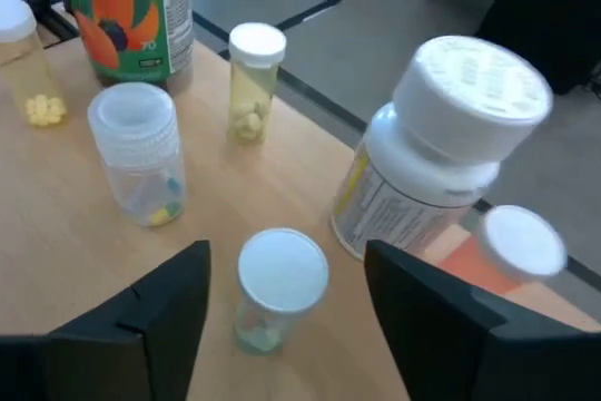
Query: how to center the jaws on the white cap at (471, 94)? left or right, up or down, how much
(in centimeters) Digits only. Positive means left and down.
Result: [-5.2, -4.7]
Query: What is the remaining forward travel for the fingers to reach the white cap at (471, 94) (centimeters)? Digits only.
Result: 1.7
Query: What distance is the label at (380, 213) from the robot's fingertips (centimeters)? Digits only.
Result: 5.4
